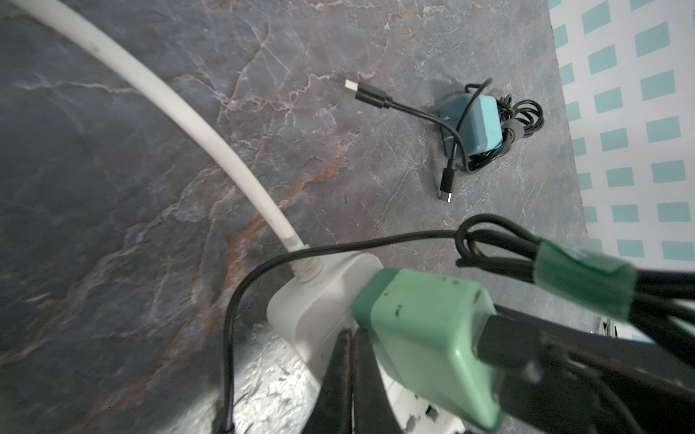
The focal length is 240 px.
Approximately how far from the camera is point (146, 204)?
0.289 feet

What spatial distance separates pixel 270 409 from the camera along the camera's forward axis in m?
0.108

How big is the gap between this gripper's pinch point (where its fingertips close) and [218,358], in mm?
54

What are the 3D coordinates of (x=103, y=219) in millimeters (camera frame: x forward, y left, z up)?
(81, 83, -3)

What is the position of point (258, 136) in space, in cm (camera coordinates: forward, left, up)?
(11.2, 4.3, 3.2)

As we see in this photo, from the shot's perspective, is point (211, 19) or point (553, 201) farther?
point (553, 201)

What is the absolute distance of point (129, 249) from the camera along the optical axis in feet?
0.277

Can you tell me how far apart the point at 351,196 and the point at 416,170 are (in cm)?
6.0

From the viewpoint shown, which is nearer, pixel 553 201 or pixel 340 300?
pixel 340 300

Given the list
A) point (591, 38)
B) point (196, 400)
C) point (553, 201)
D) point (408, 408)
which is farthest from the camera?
point (591, 38)

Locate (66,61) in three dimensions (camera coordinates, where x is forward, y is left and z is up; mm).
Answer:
(79, 93, 45)

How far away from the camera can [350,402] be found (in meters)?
0.065

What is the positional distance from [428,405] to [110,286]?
14.3 cm

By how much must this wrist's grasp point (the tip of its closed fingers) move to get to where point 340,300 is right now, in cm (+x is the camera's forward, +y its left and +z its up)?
(0.0, 0.4, 1.7)

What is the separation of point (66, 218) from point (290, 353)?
0.310 feet

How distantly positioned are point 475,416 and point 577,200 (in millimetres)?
451

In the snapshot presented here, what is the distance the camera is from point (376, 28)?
0.521 ft

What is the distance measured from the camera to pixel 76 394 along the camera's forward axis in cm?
7.6

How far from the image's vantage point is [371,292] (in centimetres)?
9.4

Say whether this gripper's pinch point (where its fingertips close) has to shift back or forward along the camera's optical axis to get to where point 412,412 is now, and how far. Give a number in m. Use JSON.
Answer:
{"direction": "forward", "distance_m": 0.020}

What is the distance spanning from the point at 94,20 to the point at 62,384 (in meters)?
0.112

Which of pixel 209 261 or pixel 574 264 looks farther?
pixel 209 261

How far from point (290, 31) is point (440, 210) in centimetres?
14.5

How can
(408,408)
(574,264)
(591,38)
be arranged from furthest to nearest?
(591,38) > (408,408) > (574,264)

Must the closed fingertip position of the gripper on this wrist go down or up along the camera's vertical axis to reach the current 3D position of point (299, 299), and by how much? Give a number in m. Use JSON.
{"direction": "up", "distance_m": 0.017}

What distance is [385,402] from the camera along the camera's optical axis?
0.063 metres

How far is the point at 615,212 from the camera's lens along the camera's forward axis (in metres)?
0.409
